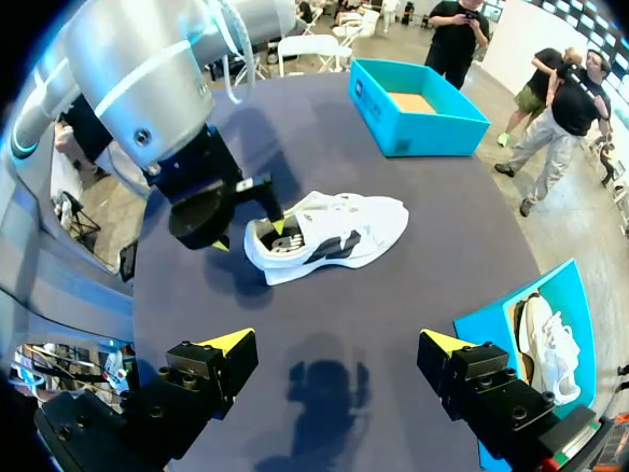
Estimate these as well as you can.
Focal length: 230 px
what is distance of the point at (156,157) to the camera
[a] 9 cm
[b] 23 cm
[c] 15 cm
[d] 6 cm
[c] 15 cm
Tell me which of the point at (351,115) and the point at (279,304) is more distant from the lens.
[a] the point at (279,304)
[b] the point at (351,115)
[b] the point at (351,115)
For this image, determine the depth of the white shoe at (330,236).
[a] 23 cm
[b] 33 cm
[b] 33 cm
